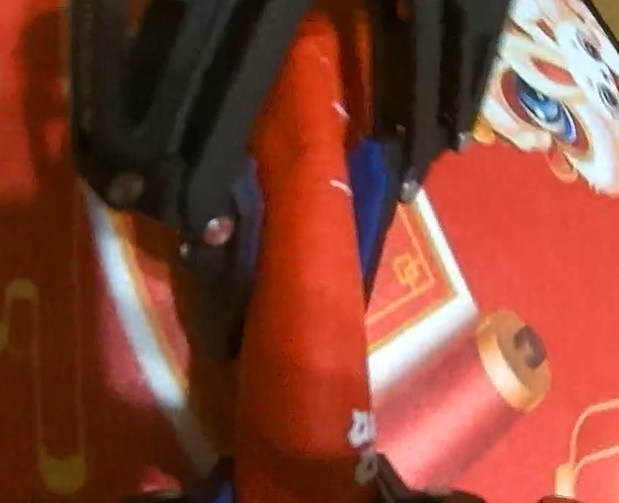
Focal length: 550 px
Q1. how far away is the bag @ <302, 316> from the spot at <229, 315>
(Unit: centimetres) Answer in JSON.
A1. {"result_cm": 2.5}

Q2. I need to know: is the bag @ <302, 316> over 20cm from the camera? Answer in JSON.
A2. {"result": false}

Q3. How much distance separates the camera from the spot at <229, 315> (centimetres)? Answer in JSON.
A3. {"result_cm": 14.7}

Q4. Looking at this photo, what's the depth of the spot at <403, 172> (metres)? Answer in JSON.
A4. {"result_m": 0.163}

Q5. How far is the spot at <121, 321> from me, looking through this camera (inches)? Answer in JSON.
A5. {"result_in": 6.1}

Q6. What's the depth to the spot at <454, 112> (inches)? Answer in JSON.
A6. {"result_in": 6.2}

